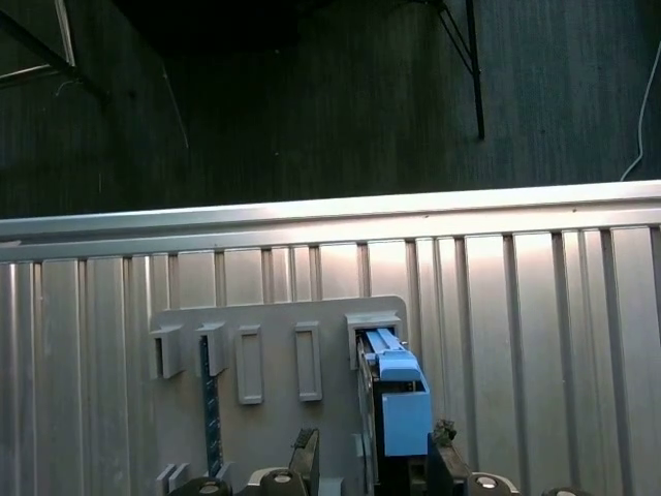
Calculate the distance from point [21, 160] to point [465, 406].
A. 134.1 cm
B. 74.9 cm
-> A
Calculate the distance from point [135, 134] to point [380, 417].
A. 202.1 cm
B. 117.6 cm
C. 39.9 cm
D. 68.5 cm
-> B
Calculate the distance from point [140, 111] to point [128, 393].
A. 32.2 cm
B. 47.3 cm
C. 69.3 cm
D. 101.6 cm
-> D
What depth would a depth sensor at the camera report for point [140, 111]?
A. 188.5 cm
B. 314.3 cm
C. 113.0 cm
-> C
point [465, 406] vs point [135, 134], which is further away
A. point [135, 134]
B. point [465, 406]
-> A
From the camera, how far is point [380, 417]?
A. 17.8 cm
B. 45.2 cm
C. 28.4 cm
-> A
Measured from the camera, is point [643, 95] farther than point [128, 393]?
A. No
B. Yes
-> B
